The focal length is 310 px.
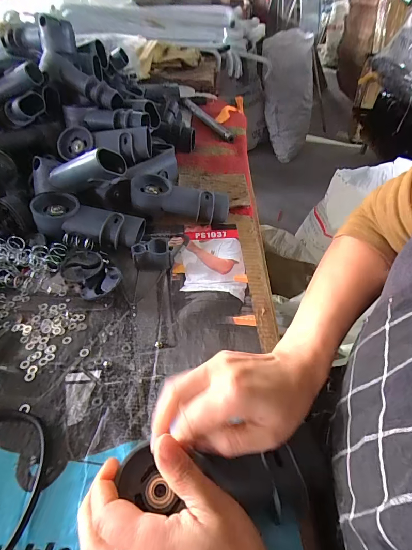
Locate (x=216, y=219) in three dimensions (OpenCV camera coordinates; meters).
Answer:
(0.017, -0.094, 0.528)

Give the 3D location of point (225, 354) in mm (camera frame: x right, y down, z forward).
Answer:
(16, 63, 247)

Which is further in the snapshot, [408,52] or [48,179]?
[408,52]

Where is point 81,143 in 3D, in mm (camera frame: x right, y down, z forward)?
(-226, -238, 562)

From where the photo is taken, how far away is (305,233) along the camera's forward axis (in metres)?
1.099

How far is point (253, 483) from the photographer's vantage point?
23.5 cm

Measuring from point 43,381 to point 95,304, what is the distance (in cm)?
10.9

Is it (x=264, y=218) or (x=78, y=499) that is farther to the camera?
(x=264, y=218)

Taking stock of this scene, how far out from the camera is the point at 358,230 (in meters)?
0.308

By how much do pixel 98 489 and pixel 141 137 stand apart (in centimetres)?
51.9

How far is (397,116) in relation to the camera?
2.144 m

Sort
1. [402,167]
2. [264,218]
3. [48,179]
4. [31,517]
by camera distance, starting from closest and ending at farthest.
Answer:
[31,517] → [48,179] → [402,167] → [264,218]

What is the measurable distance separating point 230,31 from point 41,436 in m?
1.647

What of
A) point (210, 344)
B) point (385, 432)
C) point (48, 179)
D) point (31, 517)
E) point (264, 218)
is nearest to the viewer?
point (385, 432)

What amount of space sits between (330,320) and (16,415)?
0.312 m

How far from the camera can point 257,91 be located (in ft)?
7.167

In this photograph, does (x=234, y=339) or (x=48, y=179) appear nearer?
(x=234, y=339)

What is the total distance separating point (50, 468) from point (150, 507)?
0.365ft

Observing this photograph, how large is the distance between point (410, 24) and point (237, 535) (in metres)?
2.882

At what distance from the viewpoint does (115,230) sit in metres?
0.460

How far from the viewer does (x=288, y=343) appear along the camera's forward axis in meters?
0.274

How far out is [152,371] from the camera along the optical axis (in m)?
0.346

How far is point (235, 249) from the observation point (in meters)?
0.479
